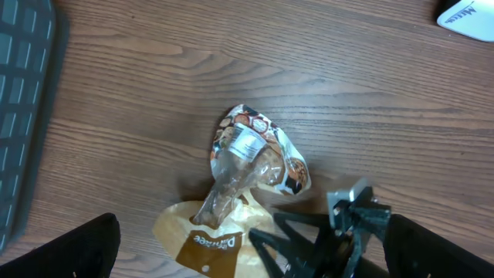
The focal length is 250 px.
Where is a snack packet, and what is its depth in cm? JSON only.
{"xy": [201, 228], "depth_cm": 28.5}
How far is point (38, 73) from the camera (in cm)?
27.3
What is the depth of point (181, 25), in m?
0.317
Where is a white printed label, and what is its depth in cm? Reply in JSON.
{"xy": [248, 142], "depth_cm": 28.8}
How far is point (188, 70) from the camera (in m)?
0.322
